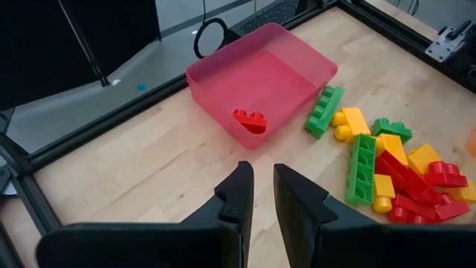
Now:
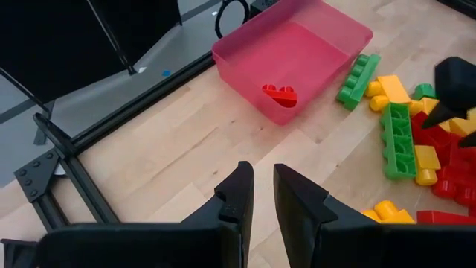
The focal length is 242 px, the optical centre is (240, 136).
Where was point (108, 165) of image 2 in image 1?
[68, 185]
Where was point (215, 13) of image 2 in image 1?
[195, 32]
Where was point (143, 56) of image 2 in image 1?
[119, 68]
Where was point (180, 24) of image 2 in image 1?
[159, 39]
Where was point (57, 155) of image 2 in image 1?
[9, 173]
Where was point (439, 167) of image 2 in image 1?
[394, 196]
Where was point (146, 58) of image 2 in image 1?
[121, 70]
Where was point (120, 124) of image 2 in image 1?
[84, 142]
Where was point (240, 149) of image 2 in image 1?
[209, 172]
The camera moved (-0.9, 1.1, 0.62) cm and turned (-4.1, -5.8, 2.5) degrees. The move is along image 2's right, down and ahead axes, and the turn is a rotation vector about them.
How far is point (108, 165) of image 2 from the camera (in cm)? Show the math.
Same point in image 1: (68, 185)
Lens distortion: small
Corrected for the turn = (68, 185) rotated by (4.1, 5.8, -2.5) degrees = (106, 171)
Disparity in y = 171 − 165 = 6 px, too small to triangulate
Estimated depth ≈ 38.4 cm
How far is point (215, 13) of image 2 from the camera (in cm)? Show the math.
Same point in image 1: (195, 32)
Lens distortion: small
Corrected for the turn = (195, 32) rotated by (4.1, 5.8, -2.5) degrees = (214, 14)
Disparity in x = 214 − 215 = -1 px, too small to triangulate
Estimated depth ≈ 192.9 cm
